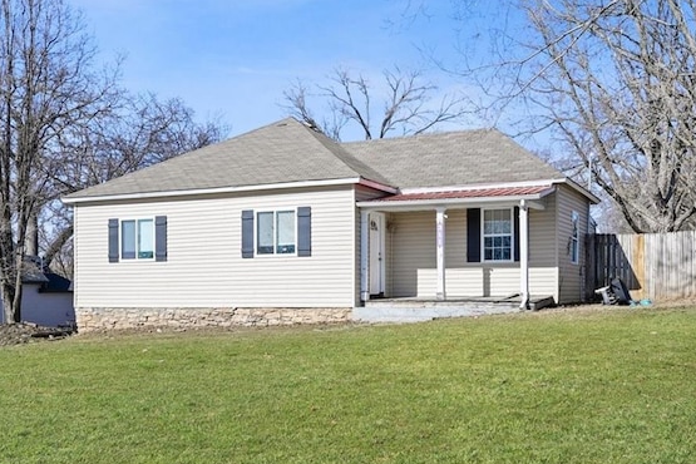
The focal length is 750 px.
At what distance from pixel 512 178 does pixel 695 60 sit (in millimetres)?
7152

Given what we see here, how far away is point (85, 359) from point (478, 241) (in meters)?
9.07

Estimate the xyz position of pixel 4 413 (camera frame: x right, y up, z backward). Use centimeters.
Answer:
(-339, -179, -736)

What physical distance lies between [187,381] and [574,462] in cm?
481

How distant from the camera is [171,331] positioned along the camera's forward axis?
16.7 meters

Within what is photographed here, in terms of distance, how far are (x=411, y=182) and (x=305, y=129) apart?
375cm

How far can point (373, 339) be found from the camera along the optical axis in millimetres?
11385

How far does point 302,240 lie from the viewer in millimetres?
16441

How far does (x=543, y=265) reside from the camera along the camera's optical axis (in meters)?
16.4

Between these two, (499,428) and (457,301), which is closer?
(499,428)

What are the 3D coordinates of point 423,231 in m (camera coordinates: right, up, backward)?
(1.73, 0.01, -17.32)

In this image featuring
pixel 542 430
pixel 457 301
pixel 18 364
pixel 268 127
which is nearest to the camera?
pixel 542 430

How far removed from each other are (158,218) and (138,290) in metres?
1.84

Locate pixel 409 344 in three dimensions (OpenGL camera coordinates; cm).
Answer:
(86, -156, -1048)

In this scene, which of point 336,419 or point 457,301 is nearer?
point 336,419

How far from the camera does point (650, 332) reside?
34.5 ft

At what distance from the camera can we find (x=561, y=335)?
10.4 m

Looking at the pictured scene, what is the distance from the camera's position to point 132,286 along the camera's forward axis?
1832 cm

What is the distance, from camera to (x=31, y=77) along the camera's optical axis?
2197 cm

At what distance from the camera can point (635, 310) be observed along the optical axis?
13.8 metres

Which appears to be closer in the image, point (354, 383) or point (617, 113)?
point (354, 383)

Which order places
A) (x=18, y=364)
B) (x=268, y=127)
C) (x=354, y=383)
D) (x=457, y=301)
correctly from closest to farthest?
(x=354, y=383) < (x=18, y=364) < (x=457, y=301) < (x=268, y=127)

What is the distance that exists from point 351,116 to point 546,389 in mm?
33185
